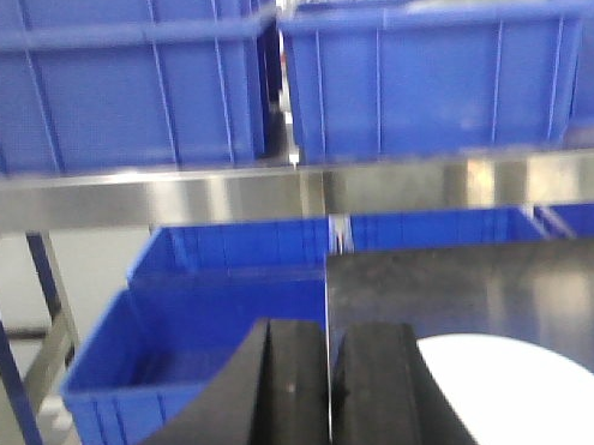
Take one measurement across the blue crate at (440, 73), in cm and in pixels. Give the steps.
Real size ≈ 31.5 cm
Opposite edges: (289, 84), (573, 65)
Size in the image = √((573 − 289)² + (84 − 65)²) = 285 px
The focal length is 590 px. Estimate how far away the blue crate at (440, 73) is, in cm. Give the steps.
Depth = focal length × real size / size in the image = 590 × 31.5 / 285 = 65.2 cm
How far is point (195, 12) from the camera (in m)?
0.631
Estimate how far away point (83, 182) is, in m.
0.647
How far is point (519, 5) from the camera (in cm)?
62.7
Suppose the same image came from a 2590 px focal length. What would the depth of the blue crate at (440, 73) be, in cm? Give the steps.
Depth = focal length × real size / size in the image = 2590 × 31.5 / 285 = 286.3 cm
